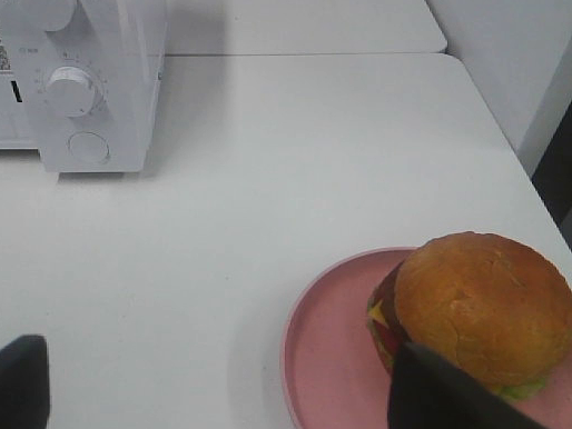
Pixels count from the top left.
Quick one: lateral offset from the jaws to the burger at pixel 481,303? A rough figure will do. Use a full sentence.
To line the gripper up with the burger at pixel 481,303, it needs to move 14 centimetres to the right.
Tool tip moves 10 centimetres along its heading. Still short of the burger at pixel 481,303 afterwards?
yes
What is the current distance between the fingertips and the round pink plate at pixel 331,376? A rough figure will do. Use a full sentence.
Right now, the round pink plate at pixel 331,376 is 28 centimetres from the gripper tips.
